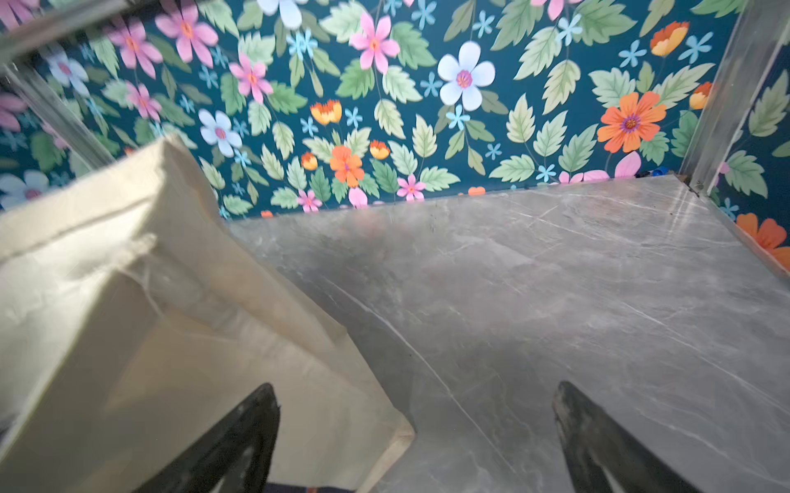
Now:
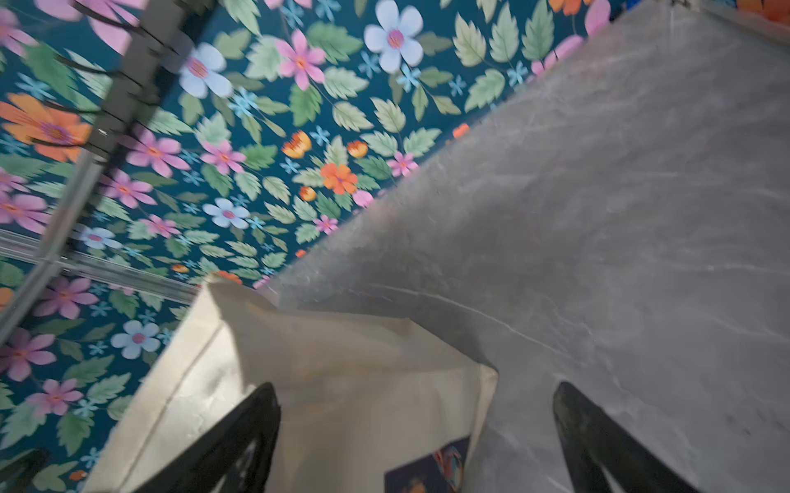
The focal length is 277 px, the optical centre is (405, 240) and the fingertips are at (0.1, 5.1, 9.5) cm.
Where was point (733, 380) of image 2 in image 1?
out of view
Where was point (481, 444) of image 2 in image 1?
out of view
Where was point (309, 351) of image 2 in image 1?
[238, 268]
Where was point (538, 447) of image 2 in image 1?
out of view
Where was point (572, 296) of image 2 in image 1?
[525, 389]
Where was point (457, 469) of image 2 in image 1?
out of view
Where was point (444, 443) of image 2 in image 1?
[324, 485]
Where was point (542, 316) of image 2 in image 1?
[486, 395]
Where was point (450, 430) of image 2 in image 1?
[339, 470]
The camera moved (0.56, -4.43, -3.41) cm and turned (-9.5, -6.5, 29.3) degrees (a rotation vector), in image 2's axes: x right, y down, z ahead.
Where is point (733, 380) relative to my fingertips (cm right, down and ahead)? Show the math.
Same point in image 1: out of view, so can't triangulate
Depth ≈ 20.1 cm
Right of the camera ≈ 23.9 cm
Down from the camera ≈ 9.6 cm
Offset = (right, down, depth) - fingertips = (23.9, 9.6, 20.1) - (0.1, 5.1, 9.5) = (23.8, 4.5, 10.6) cm
Would the fingertips close on that exact spot? no
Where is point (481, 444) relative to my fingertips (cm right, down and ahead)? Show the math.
Same point in image 1: out of view, so can't triangulate
Depth ≈ 28.6 cm
Right of the camera ≈ 7.8 cm
Down from the camera ≈ 19.7 cm
Offset = (right, down, depth) - fingertips = (7.8, 19.7, 28.6) - (0.1, 5.1, 9.5) = (7.7, 14.6, 19.1) cm
Would the fingertips close on that exact spot? no
